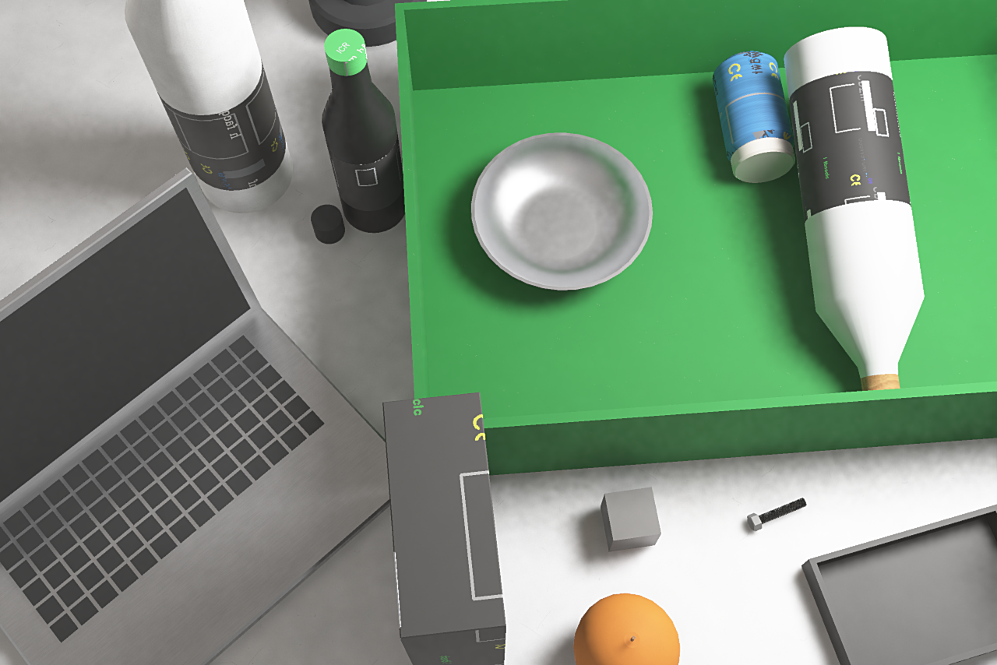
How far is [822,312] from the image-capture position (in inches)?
37.16

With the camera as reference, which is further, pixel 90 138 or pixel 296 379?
pixel 90 138

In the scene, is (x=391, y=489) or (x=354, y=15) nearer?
(x=391, y=489)

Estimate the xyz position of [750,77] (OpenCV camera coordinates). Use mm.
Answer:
(230, -233, 1022)

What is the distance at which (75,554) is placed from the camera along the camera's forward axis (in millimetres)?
892

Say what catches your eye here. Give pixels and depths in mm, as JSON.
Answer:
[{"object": "cap", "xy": [328, 223], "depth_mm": 1003}, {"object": "bottle", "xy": [855, 197], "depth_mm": 924}]

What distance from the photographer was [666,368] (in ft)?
3.181

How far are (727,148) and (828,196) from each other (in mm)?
124

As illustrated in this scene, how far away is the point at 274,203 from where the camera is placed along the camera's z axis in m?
1.039

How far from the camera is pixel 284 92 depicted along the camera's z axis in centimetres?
109.1

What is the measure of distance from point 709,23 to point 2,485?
730 millimetres

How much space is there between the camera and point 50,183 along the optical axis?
1048 millimetres

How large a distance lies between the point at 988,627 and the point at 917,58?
551mm

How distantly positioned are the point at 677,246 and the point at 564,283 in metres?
0.116

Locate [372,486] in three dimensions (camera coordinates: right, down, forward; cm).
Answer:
(-10.3, 12.6, 91.6)

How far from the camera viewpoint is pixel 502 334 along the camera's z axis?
38.68 inches

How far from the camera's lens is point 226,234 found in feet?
3.365

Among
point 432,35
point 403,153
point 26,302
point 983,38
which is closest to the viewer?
point 26,302
